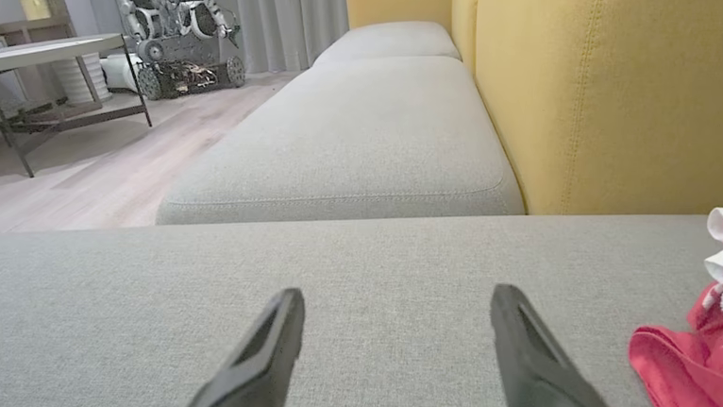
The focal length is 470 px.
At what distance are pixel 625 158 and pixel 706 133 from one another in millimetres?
87

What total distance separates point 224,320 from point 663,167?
0.506m

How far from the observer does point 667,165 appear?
52.6 cm

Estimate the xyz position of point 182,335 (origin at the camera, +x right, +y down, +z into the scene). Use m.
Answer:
(-0.130, 0.096, 0.336)

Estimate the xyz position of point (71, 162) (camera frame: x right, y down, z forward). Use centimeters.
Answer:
(-128.3, -17.4, 216.0)

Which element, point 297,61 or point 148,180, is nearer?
point 148,180

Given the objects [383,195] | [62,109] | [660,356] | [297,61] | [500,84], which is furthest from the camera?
[297,61]

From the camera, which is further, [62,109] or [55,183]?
[62,109]

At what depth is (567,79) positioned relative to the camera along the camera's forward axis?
1.788 feet

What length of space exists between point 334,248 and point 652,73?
385 mm

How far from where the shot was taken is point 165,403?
0.279 meters

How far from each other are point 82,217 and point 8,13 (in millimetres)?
2227

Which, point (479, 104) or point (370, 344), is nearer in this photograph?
point (370, 344)

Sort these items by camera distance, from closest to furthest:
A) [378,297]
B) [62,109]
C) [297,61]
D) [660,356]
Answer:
1. [660,356]
2. [378,297]
3. [62,109]
4. [297,61]

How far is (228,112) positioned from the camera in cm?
272.4

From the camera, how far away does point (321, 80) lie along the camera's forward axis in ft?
4.259

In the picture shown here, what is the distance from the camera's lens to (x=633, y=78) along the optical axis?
1.642ft

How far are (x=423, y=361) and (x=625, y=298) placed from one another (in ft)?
0.530

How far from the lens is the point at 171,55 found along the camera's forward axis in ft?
10.956

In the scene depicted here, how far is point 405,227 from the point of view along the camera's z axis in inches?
18.56

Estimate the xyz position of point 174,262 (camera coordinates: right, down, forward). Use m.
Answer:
(-0.176, 0.056, 0.445)

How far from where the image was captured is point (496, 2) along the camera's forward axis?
3.569 feet

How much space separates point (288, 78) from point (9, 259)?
3262 millimetres
